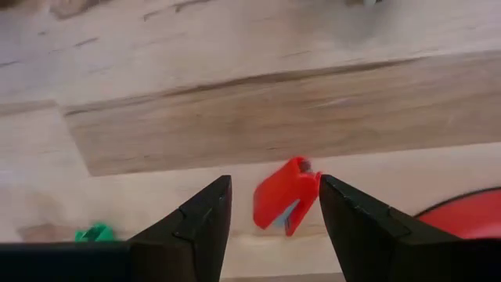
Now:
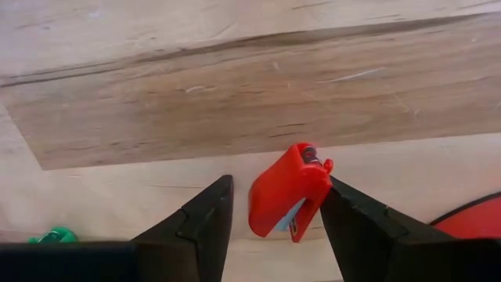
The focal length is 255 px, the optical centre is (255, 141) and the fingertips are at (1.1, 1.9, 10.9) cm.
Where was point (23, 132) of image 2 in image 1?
[79, 147]
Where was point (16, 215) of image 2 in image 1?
[67, 212]
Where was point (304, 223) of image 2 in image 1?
[297, 222]
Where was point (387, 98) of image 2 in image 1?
[357, 120]
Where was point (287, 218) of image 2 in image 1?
[283, 217]
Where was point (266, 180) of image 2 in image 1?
[266, 184]
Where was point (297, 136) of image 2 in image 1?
[290, 150]
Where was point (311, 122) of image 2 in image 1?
[299, 139]
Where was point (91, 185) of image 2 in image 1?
[127, 188]
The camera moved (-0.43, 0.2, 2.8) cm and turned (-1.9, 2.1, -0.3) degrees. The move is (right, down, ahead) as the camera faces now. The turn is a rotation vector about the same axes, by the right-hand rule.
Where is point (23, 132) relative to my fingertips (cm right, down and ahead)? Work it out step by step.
Same point in image 1: (79, 147)
Lens distortion: small
Without the rotation = (79, 147) rotated by (1.9, -2.1, 0.3) degrees = (65, 138)
Disparity in x = 65 − 23 = 42 px
Pixels from centre = 65 − 255 = -190 px
Depth = (focal length × move right − pixels from centre × move ahead) / disparity = (255 × (-0.43) − (-190) × 2.8) / 42 = (-109.65 − (-532)) / 42 = 422.35 / 42 = 10.1 cm
Right of the camera = (x − centre x) × depth / focal length = (23 − 255) × 10.1 / 255 = -9.2 cm
Down from the camera = (y − centre y) × depth / focal length = (132 − 141) × 10.1 / 255 = -0.4 cm
Offset = (right, down, depth) − fingertips = (-9.2, -0.4, 10.1) − (1.1, 1.9, 10.9) = (-10.3, -2.3, -0.8) cm
Would the fingertips close on that exact spot? no
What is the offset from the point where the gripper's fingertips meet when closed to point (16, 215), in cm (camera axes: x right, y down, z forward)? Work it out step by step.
Same point in image 1: (67, 212)
Lens distortion: small
Without the rotation = (67, 212) rotated by (1.9, -2.1, 0.3) degrees = (54, 204)
Disparity in x = 54 − 16 = 38 px
Pixels from centre = 54 − 255 = -201 px
Depth = (focal length × move right − pixels from centre × move ahead) / disparity = (255 × (-0.43) − (-201) × 2.8) / 38 = (-109.65 − (-562.8)) / 38 = 453.15 / 38 = 11.9 cm
Right of the camera ≈ -11.3 cm
Down from the camera ≈ 3.5 cm
Offset = (right, down, depth) − fingertips = (-11.3, 3.5, 11.9) − (1.1, 1.9, 10.9) = (-12.4, 1.6, 1.0) cm
Would the fingertips close on that exact spot? no
